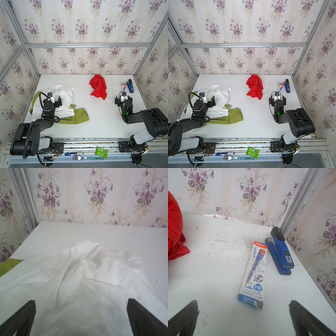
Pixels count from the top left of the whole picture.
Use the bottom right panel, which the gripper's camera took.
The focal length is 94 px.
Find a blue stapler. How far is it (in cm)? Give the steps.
Pixel: (279, 251)
Edges: (270, 231), (290, 274)
Span in the image = sqrt((290 - 270)^2 + (274 - 231)^2) = 47 px
Real span: about 14.7 cm
Depth = focal length * real span / span in the image = 94 * 14.7 / 47 = 29.4 cm
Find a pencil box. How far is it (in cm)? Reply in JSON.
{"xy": [253, 275], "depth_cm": 21.9}
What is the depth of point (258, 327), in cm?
16.3
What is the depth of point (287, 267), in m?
0.247
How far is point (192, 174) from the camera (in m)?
0.354
